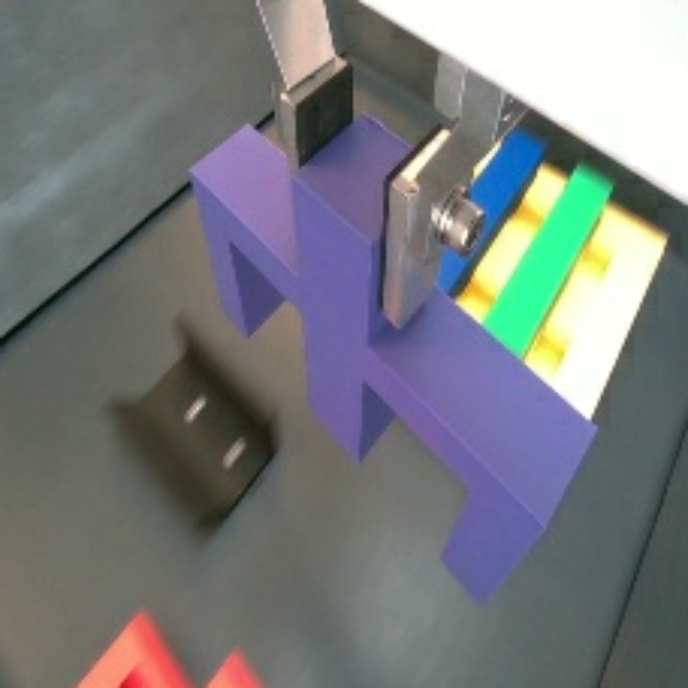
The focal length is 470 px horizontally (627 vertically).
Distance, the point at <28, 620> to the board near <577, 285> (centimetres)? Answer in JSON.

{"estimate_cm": 50.4}

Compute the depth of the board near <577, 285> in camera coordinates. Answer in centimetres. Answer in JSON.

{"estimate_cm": 43.6}

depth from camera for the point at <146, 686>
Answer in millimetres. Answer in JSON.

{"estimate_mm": 306}

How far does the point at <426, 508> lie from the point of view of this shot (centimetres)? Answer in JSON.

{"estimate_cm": 39.4}

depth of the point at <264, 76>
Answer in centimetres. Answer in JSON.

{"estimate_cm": 61.8}

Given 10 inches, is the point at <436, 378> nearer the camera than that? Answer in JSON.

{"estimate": true}

